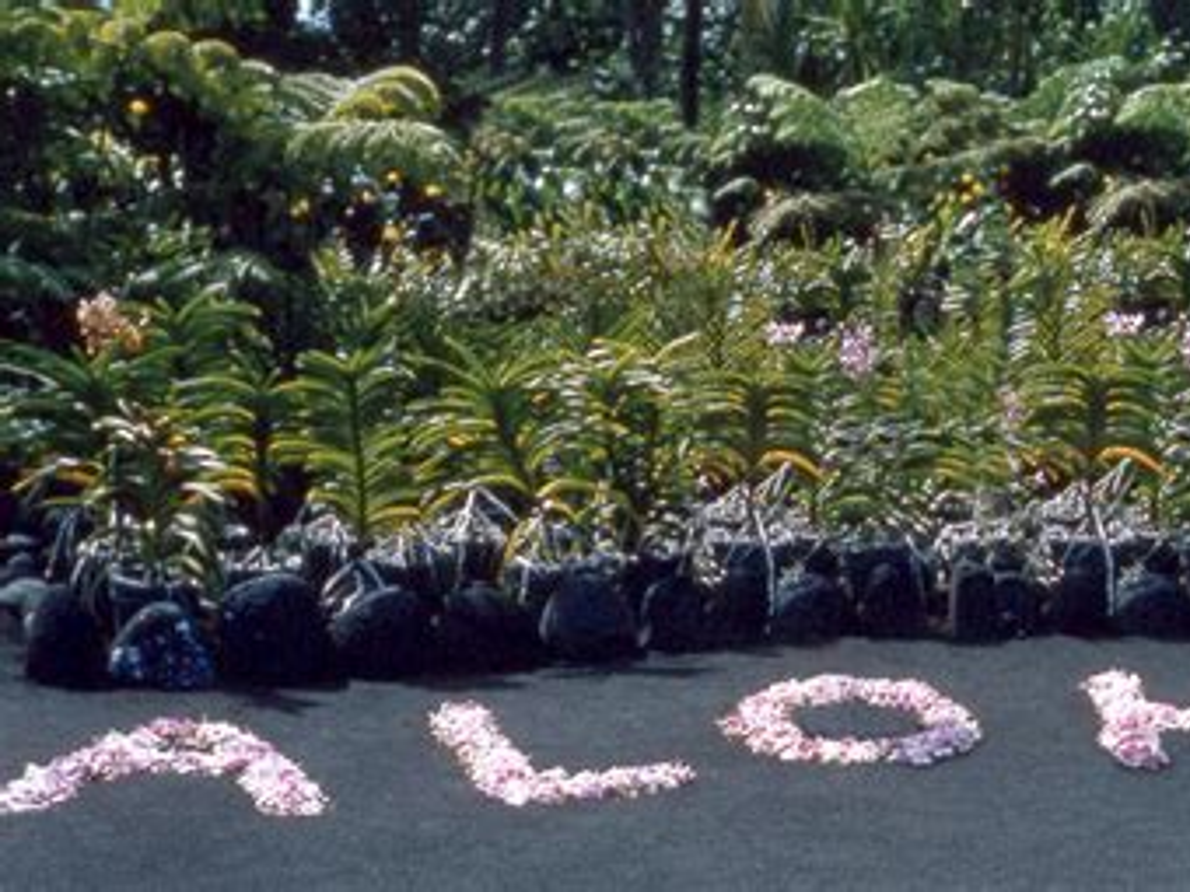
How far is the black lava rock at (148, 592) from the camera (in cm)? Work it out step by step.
Edge pixels: (107, 602), (198, 588)
Physical span ≈ 22.4 cm
Span in the image = √((198 - 107)² + (602 - 588)²) = 92 px
Focal length ≈ 2820 px
Distance from the camera = focal length × physical span / span in the image = 2820 × 22.4 / 92 = 686.6 cm
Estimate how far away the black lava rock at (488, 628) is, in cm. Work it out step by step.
Edge pixels: (437, 626), (535, 626)
Physical span ≈ 24.7 cm
Span in the image = 535 - 437 = 98 px
Distance from the camera = focal length × physical span / span in the image = 2820 × 24.7 / 98 = 710.8 cm
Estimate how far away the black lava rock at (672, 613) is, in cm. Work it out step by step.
Edge pixels: (672, 575), (672, 653)
Physical span ≈ 20.1 cm
Span in the image = 653 - 575 = 78 px
Distance from the camera = focal length × physical span / span in the image = 2820 × 20.1 / 78 = 726.7 cm
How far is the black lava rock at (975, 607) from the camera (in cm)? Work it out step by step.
Edge pixels: (975, 564), (975, 642)
Physical span ≈ 20.7 cm
Span in the image = 642 - 564 = 78 px
Distance from the camera = focal length × physical span / span in the image = 2820 × 20.7 / 78 = 748.4 cm
